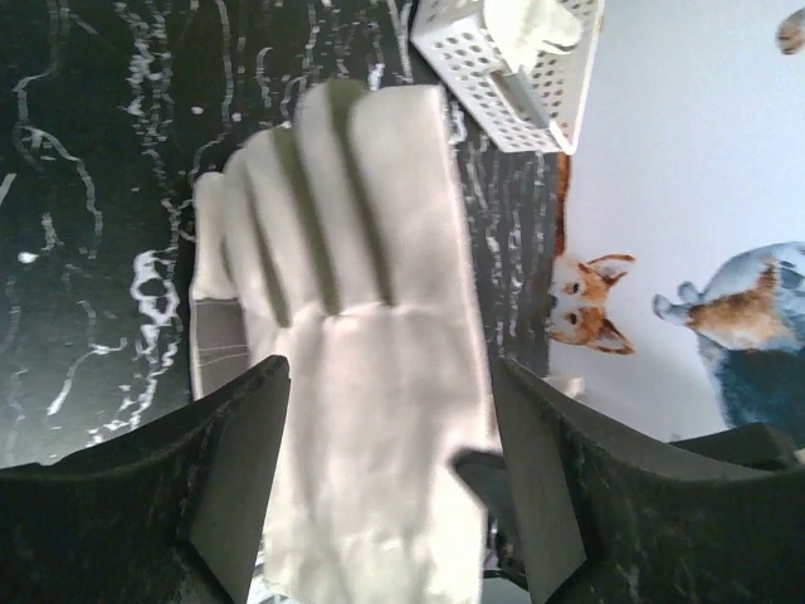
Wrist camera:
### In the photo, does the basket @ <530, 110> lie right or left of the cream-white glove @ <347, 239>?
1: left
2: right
2

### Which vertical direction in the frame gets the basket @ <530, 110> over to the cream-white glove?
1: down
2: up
1

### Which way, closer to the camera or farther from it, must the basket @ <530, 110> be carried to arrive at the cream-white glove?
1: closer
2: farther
1

